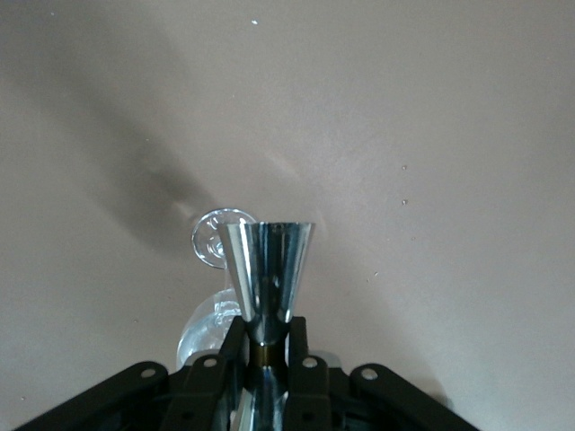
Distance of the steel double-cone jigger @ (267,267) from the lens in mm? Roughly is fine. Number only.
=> 127
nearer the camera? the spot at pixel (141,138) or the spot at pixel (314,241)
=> spot at pixel (141,138)
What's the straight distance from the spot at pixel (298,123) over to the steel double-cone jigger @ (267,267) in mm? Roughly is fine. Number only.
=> 207
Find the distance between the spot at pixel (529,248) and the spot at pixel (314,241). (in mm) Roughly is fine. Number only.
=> 287
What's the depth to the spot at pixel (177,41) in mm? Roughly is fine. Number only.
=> 259
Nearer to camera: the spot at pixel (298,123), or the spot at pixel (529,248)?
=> spot at pixel (298,123)
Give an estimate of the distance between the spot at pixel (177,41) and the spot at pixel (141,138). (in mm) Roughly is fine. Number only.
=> 82
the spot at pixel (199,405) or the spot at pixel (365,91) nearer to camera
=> spot at pixel (199,405)
